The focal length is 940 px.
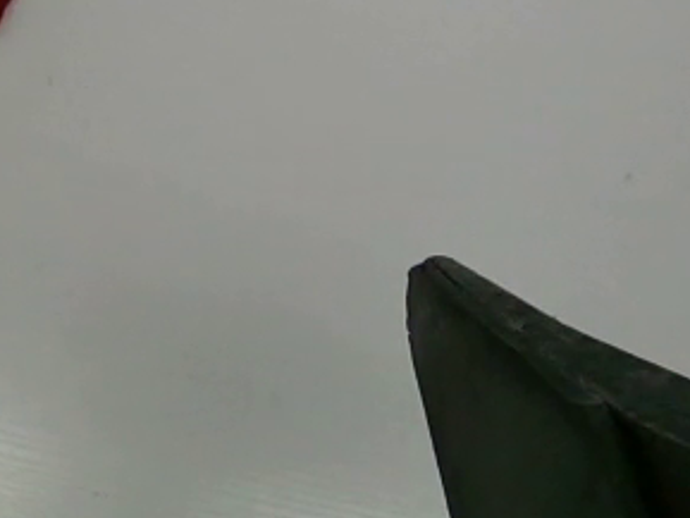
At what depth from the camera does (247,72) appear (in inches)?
21.69

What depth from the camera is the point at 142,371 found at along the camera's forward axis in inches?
18.51

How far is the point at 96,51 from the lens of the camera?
0.520 m

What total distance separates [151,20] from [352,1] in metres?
0.133

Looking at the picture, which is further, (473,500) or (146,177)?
(146,177)

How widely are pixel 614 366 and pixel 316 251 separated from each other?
1.394 feet

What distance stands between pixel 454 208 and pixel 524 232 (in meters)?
0.044

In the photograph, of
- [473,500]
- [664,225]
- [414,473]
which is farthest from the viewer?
[664,225]

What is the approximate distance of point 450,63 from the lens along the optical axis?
0.605 meters

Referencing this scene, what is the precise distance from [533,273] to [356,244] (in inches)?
4.26

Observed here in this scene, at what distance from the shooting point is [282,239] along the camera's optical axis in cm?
52.3

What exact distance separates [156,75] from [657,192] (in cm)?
32.4

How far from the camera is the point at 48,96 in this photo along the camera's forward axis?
501 mm

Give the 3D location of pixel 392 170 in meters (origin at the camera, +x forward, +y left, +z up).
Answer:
(0.562, -0.027, 0.053)

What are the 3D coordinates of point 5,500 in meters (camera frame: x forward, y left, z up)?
(0.427, 0.158, -0.113)

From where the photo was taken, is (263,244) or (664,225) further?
(664,225)

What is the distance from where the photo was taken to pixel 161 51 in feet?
1.757

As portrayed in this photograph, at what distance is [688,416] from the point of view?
0.295 ft

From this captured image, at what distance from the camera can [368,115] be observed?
0.570 m

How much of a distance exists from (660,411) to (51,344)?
407 millimetres

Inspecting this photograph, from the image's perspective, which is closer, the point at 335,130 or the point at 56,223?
the point at 56,223

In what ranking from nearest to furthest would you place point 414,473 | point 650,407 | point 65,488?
point 650,407 < point 65,488 < point 414,473

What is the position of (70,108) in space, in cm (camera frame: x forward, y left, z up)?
(50.4, 15.3, 8.4)
